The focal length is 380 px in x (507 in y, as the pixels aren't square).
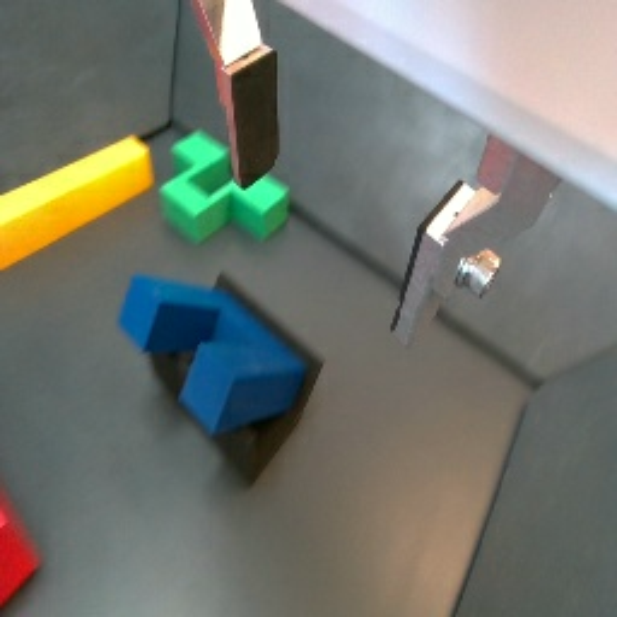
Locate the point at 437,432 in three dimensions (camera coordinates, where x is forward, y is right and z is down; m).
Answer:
(0.322, 0.117, 0.078)

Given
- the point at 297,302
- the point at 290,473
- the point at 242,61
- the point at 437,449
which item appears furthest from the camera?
the point at 297,302

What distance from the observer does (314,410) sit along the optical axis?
32.4cm

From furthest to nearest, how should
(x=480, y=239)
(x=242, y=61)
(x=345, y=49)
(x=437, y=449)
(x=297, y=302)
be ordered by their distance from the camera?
(x=345, y=49)
(x=297, y=302)
(x=437, y=449)
(x=242, y=61)
(x=480, y=239)

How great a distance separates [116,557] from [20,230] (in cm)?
28.0

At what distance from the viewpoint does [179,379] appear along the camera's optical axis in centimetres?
29.0

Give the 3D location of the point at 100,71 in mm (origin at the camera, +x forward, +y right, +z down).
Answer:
(504, -271, -243)

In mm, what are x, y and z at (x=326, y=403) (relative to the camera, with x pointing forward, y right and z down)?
(329, 22, 60)

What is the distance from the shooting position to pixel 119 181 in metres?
0.45

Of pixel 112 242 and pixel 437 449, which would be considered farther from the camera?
pixel 112 242

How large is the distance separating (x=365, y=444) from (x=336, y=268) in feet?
0.55

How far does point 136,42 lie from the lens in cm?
53.8

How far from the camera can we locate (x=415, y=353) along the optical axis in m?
0.37

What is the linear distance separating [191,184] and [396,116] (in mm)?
249

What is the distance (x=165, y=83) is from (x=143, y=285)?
0.41 m

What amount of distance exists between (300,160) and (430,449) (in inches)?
11.91

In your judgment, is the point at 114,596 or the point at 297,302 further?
the point at 297,302

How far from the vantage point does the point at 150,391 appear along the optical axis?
32.0 cm

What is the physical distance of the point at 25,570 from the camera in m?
0.23

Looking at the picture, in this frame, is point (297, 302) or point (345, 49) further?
point (345, 49)

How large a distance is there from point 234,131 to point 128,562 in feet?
0.73

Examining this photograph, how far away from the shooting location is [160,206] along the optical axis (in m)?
0.46

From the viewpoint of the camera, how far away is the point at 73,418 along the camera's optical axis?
30.1cm
